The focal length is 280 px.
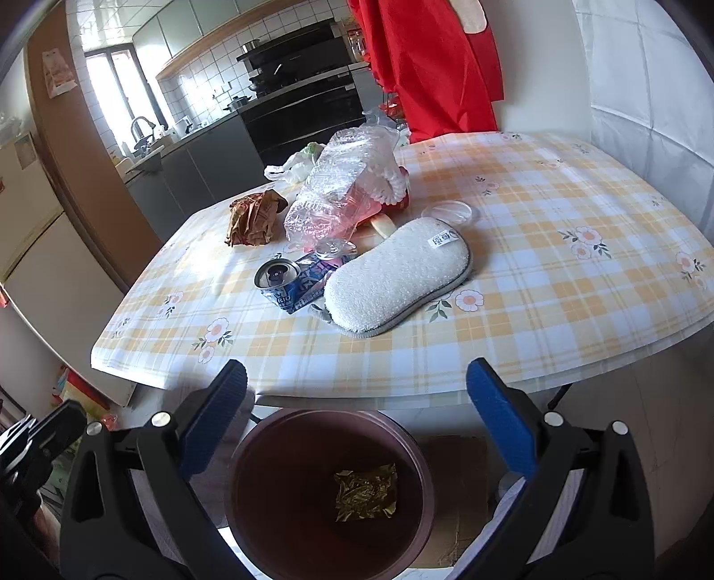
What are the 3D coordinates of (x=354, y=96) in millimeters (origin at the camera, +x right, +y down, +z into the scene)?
(-27, -1354, 1625)

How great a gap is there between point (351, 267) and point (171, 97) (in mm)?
3172

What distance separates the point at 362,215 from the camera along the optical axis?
0.33 meters

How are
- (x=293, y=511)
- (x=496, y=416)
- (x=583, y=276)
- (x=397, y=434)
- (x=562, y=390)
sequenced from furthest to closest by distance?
(x=562, y=390) → (x=293, y=511) → (x=397, y=434) → (x=583, y=276) → (x=496, y=416)

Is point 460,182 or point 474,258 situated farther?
point 460,182

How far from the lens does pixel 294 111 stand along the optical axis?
171.3cm

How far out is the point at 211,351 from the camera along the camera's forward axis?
0.964 feet

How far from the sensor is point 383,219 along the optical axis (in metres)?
0.34

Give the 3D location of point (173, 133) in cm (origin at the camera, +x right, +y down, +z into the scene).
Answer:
(-181.8, -150.7, 194.1)

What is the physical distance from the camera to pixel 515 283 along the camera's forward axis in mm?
238

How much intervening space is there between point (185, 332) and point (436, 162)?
532mm

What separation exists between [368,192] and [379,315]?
154 millimetres

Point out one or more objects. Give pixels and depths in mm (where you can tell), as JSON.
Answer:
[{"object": "white sponge", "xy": [397, 279], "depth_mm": 256}, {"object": "clear plastic bag", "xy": [344, 196]}, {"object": "bin", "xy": [330, 491]}, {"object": "crushed blue can", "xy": [290, 281], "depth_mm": 297}, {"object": "checked table", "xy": [558, 277], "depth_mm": 224}, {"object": "small clear lid", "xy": [449, 212]}]

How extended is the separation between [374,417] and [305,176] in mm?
528

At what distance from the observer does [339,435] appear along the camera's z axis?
0.37 m

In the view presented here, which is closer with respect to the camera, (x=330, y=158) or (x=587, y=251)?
(x=587, y=251)

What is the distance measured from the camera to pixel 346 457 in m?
0.42

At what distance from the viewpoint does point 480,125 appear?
20.90 inches
